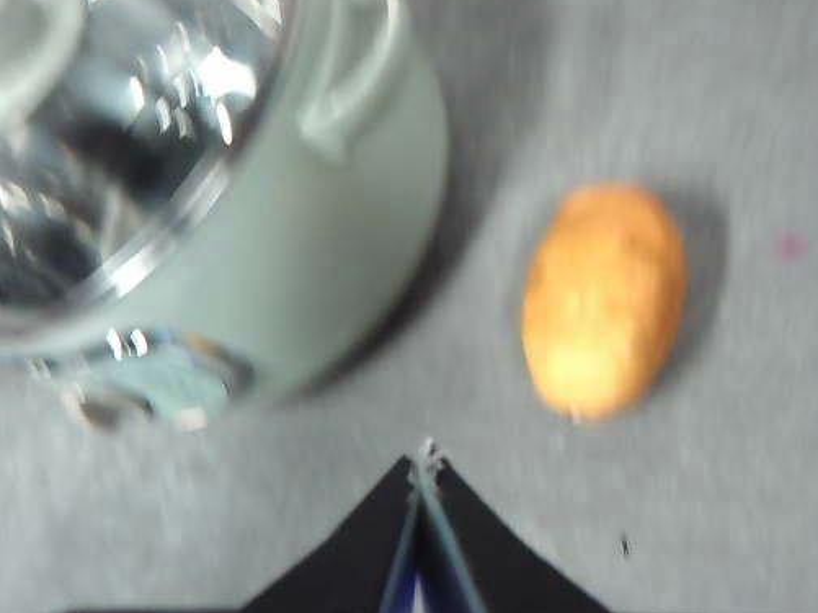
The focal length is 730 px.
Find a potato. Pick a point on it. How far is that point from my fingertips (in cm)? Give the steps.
Where the fingertips would meet: at (428, 471), depth ≈ 13.4 cm
Potato: at (603, 299), depth ≈ 26.1 cm
Ahead = object depth - fingertip depth = 26.1 - 13.4 = 12.7 cm
Right of the fingertips ≈ 6.2 cm
Down from the fingertips ≈ -3.6 cm
Straight-line distance = sqrt(ahead^2 + right^2 + down^2) = sqrt(12.7^2 + 6.2^2 + (-3.6)^2) = 14.6 cm
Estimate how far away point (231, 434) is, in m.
0.40
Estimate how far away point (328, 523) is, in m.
0.35
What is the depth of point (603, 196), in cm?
28.3
